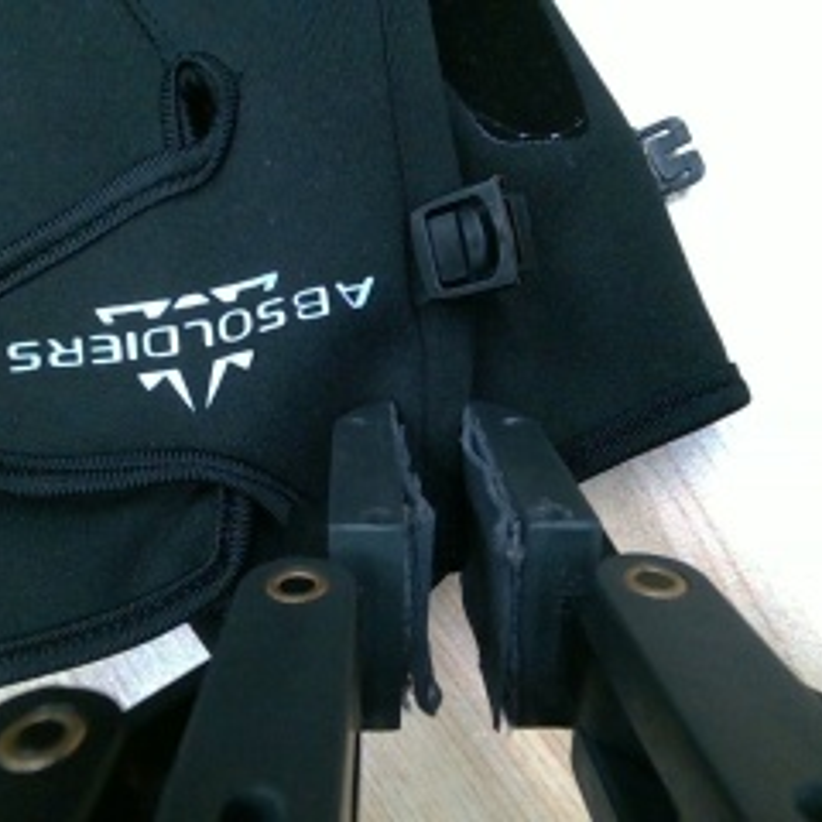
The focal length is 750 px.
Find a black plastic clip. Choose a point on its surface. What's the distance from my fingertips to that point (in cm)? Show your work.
Where the fingertips would meet: pixel (424, 454), depth ≈ 11.2 cm
Black plastic clip: pixel (470, 227), depth ≈ 9.0 cm
Forward = object depth − fingertip depth = 9.0 − 11.2 = -2.2 cm
Right of the fingertips ≈ 0.4 cm
Down from the fingertips ≈ -2.9 cm
Straight-line distance = √(forward² + right² + down²) = √((-2.2)² + 0.4² + (-2.9)²) = 3.7 cm
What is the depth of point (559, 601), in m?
0.07
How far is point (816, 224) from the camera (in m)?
0.12
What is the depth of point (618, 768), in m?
0.07
